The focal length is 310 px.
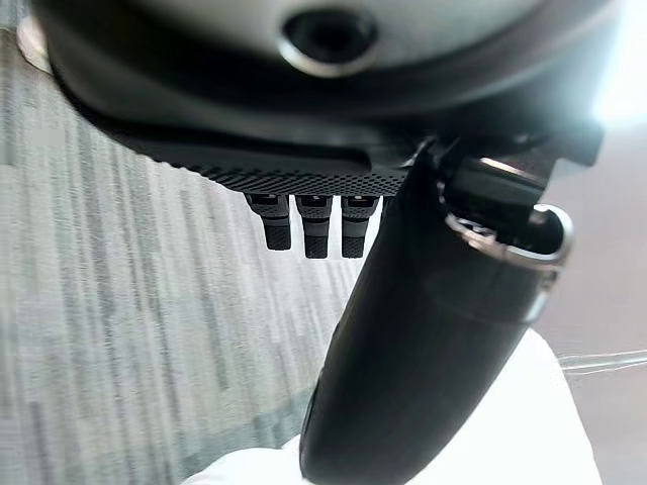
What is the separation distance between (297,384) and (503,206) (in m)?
0.924

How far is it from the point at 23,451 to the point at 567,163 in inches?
28.23

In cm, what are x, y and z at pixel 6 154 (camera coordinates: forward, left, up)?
(52.3, 57.8, 17.5)

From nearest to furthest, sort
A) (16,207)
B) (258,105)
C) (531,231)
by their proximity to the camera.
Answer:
(258,105)
(531,231)
(16,207)

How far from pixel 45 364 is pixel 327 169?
0.667 meters

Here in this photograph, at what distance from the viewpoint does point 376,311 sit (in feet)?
0.249

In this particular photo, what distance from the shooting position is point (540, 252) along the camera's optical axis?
6.6cm

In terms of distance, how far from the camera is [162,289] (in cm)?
66.7

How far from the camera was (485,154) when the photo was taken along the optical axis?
0.211 feet

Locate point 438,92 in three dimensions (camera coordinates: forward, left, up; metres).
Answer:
(0.051, -0.017, 0.027)

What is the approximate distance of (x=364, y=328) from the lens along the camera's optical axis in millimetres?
79

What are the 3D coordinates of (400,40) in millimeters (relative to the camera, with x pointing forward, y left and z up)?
(47, -10, 33)

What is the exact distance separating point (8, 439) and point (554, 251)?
2.303 ft

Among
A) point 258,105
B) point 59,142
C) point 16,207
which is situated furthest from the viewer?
point 59,142

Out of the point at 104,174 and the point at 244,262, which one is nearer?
the point at 104,174

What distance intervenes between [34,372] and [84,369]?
6.6cm

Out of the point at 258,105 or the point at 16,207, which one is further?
the point at 16,207

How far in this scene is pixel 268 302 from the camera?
887 millimetres

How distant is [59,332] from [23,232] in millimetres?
181

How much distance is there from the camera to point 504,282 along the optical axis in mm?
62

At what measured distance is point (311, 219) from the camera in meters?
0.160

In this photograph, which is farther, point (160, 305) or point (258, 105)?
point (160, 305)

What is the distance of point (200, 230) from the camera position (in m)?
0.775
